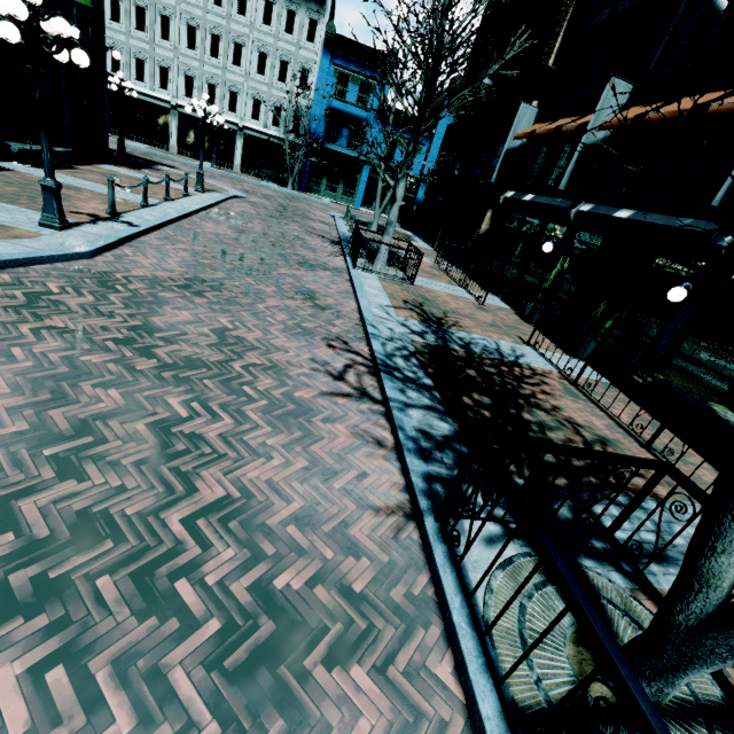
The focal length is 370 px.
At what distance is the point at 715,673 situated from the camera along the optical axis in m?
2.89

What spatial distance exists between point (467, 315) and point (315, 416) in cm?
719

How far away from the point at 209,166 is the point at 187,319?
28.2m

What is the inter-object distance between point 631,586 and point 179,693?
3727 millimetres

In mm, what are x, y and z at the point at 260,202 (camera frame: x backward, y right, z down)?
(-19953, -5768, -8948)

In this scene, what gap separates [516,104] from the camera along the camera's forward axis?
52.2 feet

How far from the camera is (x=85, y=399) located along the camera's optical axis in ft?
12.2

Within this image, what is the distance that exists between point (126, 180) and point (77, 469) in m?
15.2

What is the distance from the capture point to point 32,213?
7.69m

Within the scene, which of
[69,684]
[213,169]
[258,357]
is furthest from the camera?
[213,169]

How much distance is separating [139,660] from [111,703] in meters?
0.20

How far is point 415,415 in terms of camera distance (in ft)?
16.2

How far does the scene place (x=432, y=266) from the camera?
16.4 meters

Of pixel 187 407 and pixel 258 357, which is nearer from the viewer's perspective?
pixel 187 407

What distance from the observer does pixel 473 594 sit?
2.70 meters

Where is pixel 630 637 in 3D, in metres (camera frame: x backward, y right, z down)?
(-2.91, 2.08, 2.14)

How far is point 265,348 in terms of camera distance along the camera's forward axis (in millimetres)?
5715

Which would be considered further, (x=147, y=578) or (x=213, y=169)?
(x=213, y=169)

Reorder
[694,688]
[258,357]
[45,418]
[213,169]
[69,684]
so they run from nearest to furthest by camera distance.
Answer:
1. [69,684]
2. [694,688]
3. [45,418]
4. [258,357]
5. [213,169]

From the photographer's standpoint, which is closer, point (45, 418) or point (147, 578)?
point (147, 578)

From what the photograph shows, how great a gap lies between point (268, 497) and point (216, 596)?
917mm

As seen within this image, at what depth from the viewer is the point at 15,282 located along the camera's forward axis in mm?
5336

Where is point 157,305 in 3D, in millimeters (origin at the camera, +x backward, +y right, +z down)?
(-5957, -3397, -996)
